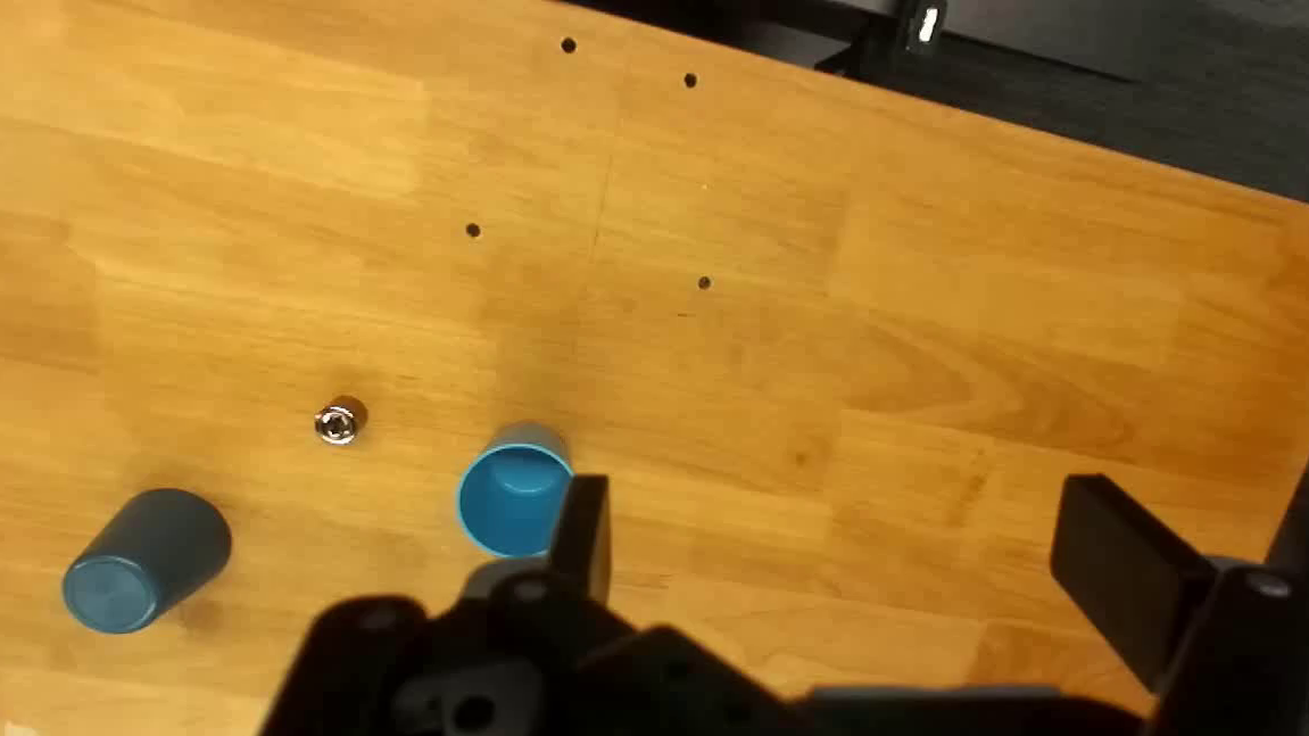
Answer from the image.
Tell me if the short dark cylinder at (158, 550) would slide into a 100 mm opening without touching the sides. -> yes
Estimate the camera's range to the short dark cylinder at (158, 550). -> about 0.54 m
